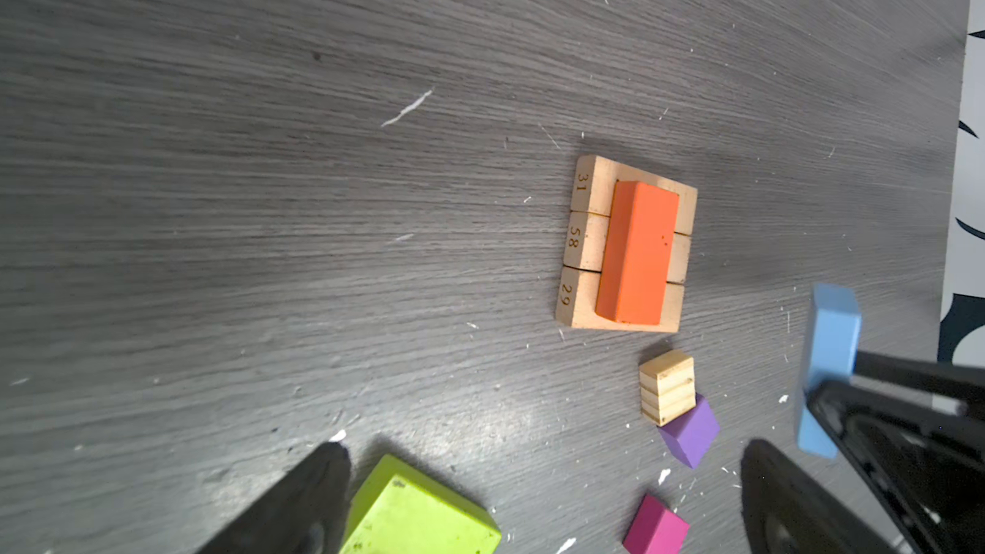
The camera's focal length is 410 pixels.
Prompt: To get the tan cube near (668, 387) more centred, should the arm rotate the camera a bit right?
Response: Yes

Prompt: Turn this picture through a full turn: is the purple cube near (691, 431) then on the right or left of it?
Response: Right

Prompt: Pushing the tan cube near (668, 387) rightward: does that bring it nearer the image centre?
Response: No

